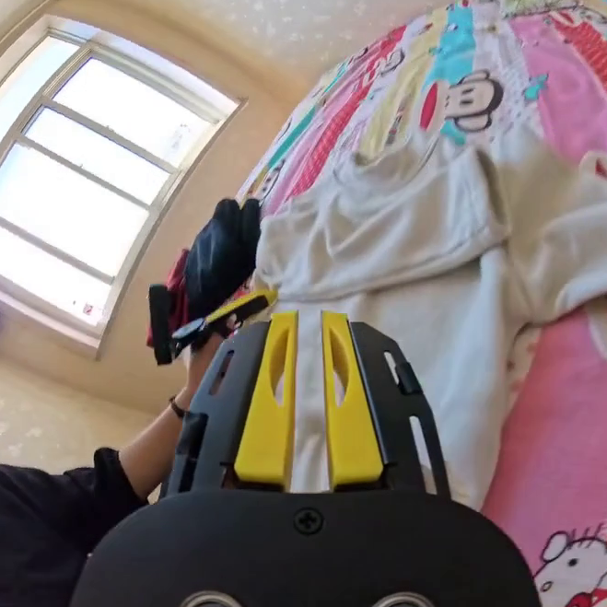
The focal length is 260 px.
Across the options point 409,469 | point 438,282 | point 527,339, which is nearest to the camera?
point 409,469

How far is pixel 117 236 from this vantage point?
139.8cm

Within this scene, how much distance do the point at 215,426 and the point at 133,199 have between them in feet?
6.054

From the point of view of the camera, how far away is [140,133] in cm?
134.6

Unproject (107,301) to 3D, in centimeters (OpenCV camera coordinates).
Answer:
(-124.3, -3.1, 137.1)

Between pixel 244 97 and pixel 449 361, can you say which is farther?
pixel 244 97

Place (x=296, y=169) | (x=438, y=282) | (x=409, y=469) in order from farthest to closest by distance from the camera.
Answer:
1. (x=296, y=169)
2. (x=438, y=282)
3. (x=409, y=469)

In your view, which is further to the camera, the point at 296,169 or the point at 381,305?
the point at 296,169

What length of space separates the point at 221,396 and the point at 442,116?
0.493 metres

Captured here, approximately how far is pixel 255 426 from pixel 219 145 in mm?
1814

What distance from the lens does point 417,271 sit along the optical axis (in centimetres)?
24.0

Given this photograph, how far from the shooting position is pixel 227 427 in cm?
6.7

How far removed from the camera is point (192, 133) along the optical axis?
1523mm

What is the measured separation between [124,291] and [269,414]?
166.4cm

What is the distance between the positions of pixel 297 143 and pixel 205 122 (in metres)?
1.245

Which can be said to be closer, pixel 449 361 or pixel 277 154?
pixel 449 361

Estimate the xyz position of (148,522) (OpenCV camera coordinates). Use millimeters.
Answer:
(-34, 47, 37)

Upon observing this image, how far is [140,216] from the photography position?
4.760 feet

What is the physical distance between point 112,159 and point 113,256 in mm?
654

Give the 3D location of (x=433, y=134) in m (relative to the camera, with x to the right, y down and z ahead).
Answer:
(0.193, -0.259, 0.316)

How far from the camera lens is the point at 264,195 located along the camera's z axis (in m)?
0.810

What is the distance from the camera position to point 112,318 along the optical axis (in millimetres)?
1324

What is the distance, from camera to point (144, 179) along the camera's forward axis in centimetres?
142.1
